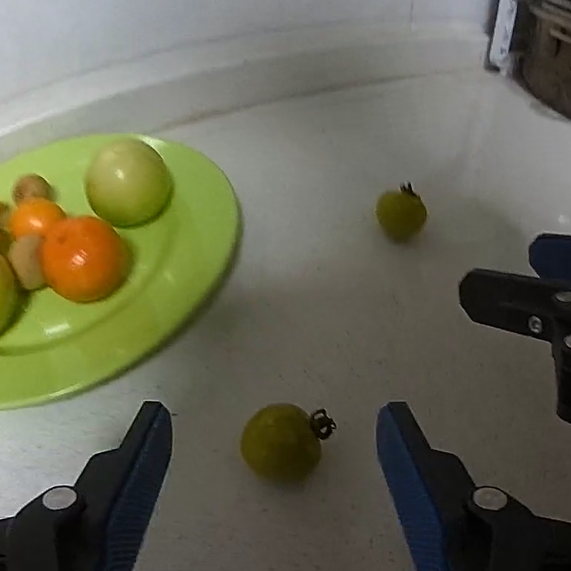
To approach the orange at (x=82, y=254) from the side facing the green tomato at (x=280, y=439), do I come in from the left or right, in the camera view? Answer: Right.
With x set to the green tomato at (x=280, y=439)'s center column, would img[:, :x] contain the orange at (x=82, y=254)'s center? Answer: Yes.
